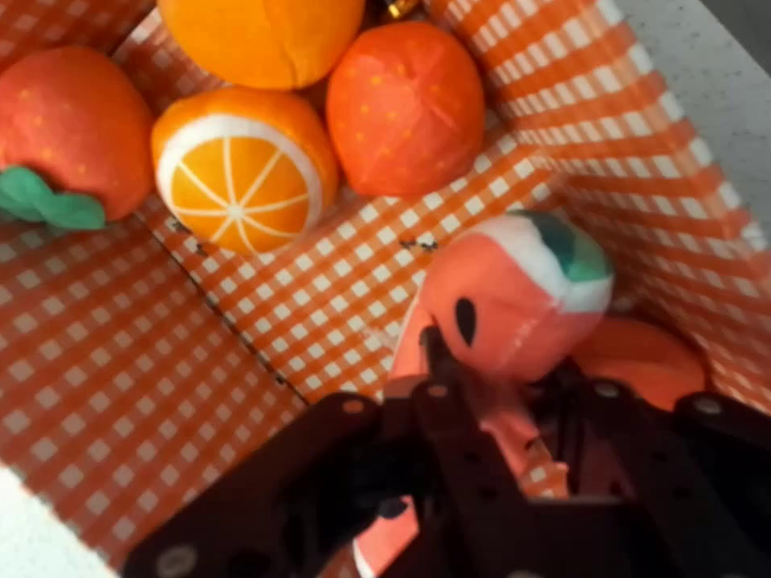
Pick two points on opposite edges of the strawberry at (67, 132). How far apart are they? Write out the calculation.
Physical span ≈ 5.3 cm
Opposite edges: (67, 46), (67, 227)
Span in the image = 227 - 46 = 181 px
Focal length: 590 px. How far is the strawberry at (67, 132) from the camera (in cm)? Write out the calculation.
Distance from the camera = focal length * physical span / span in the image = 590 * 5.3 / 181 = 17.3 cm
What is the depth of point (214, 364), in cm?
22.1
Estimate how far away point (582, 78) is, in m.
0.121
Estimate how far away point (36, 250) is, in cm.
18.8
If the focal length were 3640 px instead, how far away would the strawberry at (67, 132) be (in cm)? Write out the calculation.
Distance from the camera = focal length * physical span / span in the image = 3640 * 5.3 / 181 = 106.6 cm
